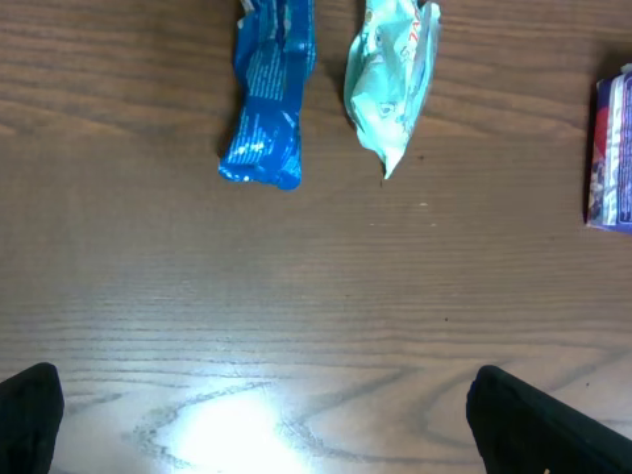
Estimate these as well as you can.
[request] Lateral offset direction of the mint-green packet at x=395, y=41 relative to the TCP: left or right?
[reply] right
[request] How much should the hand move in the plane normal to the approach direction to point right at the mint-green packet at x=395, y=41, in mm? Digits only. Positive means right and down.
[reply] [88, -65]
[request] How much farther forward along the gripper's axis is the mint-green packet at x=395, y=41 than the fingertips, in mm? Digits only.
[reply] 240
